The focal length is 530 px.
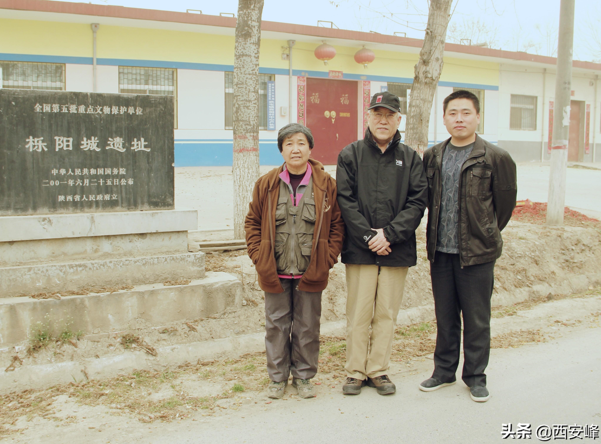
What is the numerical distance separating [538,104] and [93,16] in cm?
1696

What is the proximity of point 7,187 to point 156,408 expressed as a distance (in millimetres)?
2264

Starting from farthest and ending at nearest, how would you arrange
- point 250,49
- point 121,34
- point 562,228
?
point 121,34 > point 562,228 > point 250,49

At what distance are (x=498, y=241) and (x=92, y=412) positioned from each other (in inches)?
115

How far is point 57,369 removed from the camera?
3.90 m

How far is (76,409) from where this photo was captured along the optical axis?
3456 millimetres

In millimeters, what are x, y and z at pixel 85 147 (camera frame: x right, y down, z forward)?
(-1845, -640, 4568)

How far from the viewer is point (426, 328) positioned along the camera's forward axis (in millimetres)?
5187

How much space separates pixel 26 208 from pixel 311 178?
2.47 meters

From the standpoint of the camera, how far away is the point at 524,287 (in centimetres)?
628

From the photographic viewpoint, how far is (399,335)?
5.00m

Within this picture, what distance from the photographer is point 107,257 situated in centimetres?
465

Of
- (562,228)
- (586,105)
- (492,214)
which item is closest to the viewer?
(492,214)

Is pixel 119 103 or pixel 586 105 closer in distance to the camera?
pixel 119 103

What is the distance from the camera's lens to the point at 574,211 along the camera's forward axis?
876 centimetres

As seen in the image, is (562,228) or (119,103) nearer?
(119,103)

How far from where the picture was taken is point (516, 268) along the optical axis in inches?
253

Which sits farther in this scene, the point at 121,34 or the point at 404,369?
the point at 121,34

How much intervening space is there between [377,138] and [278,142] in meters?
0.68

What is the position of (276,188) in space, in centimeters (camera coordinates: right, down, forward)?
(-16, -23, 363)

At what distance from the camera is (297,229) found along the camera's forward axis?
359cm

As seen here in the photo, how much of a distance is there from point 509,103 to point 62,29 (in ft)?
52.5

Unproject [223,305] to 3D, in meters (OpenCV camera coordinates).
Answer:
(-0.70, 0.75, 4.81)
